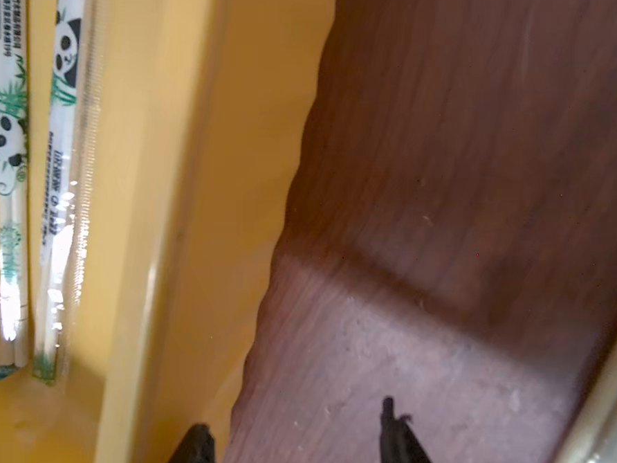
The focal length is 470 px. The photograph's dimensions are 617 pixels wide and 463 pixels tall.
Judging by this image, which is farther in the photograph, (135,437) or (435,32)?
(435,32)

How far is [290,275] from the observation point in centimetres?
13.2

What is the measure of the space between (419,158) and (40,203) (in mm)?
130

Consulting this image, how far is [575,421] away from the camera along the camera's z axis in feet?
0.37

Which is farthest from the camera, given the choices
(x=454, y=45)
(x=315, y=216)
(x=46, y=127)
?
(x=46, y=127)

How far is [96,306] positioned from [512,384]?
0.428 ft

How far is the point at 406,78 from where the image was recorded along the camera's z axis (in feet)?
0.35

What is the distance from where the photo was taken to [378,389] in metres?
0.13

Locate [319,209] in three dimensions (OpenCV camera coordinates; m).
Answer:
(0.003, -0.006, 0.123)

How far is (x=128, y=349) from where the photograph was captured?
0.08 metres

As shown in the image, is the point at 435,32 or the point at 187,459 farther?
the point at 435,32

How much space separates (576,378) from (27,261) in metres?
0.17

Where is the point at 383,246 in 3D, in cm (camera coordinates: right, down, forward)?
(1.9, 0.3, 12.0)

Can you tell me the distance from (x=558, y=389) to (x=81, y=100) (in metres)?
0.15

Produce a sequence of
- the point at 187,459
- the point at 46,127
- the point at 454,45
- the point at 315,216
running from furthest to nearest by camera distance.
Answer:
1. the point at 46,127
2. the point at 315,216
3. the point at 454,45
4. the point at 187,459

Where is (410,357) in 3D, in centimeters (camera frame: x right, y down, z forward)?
(2.6, 3.0, 12.4)

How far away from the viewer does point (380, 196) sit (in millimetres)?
117

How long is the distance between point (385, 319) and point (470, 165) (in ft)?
0.14

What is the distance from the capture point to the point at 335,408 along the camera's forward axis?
13.6 cm

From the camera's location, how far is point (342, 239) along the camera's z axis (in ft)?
0.41

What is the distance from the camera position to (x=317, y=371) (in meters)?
0.14

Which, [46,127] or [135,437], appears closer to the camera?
[135,437]

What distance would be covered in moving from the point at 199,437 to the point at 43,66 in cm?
12.6
